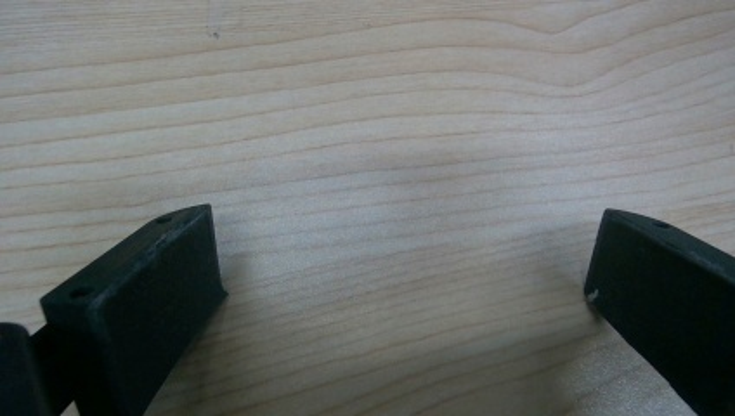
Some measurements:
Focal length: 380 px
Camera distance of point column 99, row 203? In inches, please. about 4.1in
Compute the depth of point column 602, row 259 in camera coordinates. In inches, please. about 3.2in
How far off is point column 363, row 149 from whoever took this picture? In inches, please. about 4.4in
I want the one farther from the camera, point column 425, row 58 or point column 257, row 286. point column 425, row 58
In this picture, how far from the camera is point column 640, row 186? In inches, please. about 4.3in
